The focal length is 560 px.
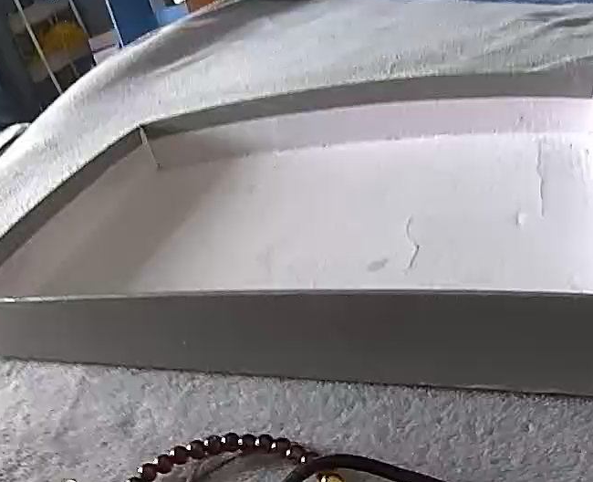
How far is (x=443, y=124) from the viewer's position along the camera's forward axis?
0.983 ft

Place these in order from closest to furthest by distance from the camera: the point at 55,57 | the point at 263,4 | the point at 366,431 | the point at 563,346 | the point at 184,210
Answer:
1. the point at 563,346
2. the point at 366,431
3. the point at 184,210
4. the point at 263,4
5. the point at 55,57

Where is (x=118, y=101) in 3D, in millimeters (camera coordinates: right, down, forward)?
(-210, -171, 629)

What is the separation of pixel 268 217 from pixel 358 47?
0.35 meters

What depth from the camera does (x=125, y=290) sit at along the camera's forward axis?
25.7 cm

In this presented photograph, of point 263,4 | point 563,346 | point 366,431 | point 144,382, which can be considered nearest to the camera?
point 563,346

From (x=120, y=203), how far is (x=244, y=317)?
219 millimetres

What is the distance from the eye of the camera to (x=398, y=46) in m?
0.52

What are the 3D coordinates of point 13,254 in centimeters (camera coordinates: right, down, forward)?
(-15.3, 0.0, 27.7)

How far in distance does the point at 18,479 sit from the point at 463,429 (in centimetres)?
15.5

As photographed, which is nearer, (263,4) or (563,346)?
(563,346)

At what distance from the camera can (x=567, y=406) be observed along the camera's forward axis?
0.451 feet

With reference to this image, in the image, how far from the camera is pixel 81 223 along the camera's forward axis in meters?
0.32

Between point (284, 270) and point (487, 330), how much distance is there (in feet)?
0.36

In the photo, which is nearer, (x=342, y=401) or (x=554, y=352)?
(x=554, y=352)

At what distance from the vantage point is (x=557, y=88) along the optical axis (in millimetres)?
266

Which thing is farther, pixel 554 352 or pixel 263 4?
pixel 263 4

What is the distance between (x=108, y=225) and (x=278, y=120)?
0.391 feet

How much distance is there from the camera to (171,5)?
2001 mm

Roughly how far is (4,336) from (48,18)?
2219 millimetres

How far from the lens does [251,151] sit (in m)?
0.35

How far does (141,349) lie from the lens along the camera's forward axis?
19.2 centimetres

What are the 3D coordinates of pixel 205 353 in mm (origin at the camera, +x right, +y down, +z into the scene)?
(-30, 36, 180)
